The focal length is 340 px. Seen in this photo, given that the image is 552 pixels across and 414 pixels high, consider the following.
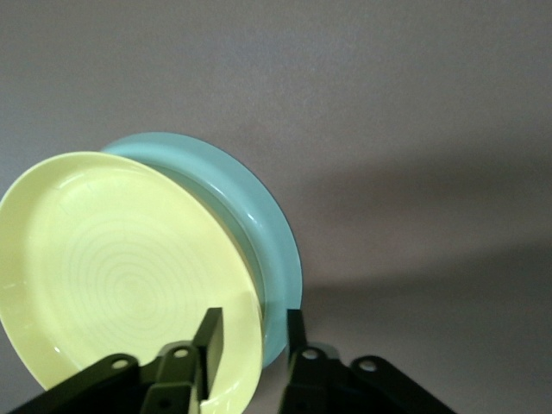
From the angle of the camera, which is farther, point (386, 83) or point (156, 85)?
point (156, 85)

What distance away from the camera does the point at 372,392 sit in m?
0.098

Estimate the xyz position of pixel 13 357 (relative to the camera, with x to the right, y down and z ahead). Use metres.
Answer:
(-0.240, 0.135, 0.301)

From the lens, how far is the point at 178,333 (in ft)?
0.695

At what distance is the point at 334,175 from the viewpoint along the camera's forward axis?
186mm

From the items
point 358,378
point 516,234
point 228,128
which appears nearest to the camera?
point 358,378

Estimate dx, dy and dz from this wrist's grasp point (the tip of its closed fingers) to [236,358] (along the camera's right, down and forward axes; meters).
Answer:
(-0.013, 0.027, 0.028)

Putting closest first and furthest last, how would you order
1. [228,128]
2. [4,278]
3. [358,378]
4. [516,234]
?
[358,378]
[516,234]
[228,128]
[4,278]

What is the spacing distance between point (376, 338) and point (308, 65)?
0.530ft

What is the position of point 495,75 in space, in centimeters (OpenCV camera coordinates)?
(10.2, -6.3, 15.6)

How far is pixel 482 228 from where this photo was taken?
17.0 cm

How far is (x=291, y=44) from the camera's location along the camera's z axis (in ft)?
0.586

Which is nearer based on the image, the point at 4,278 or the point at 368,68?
the point at 368,68

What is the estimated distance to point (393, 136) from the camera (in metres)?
0.174

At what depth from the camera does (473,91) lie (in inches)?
6.28

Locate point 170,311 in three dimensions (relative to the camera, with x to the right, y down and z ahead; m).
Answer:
(-0.069, 0.066, 0.211)

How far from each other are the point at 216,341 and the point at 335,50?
0.154 metres

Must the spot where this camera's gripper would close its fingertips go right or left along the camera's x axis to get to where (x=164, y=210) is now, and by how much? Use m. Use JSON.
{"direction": "left", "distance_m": 0.056}

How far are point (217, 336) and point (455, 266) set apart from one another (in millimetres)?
128

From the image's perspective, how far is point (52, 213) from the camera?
0.218 m

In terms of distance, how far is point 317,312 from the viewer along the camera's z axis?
0.206 meters

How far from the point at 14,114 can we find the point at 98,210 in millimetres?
112

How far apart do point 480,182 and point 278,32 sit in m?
0.131

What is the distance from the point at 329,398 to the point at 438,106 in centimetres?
14.1

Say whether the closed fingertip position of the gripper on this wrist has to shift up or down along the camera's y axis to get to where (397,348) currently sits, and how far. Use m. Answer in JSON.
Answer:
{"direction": "down", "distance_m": 0.023}

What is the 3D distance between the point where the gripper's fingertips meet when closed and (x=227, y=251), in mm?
46

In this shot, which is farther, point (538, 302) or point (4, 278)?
point (4, 278)
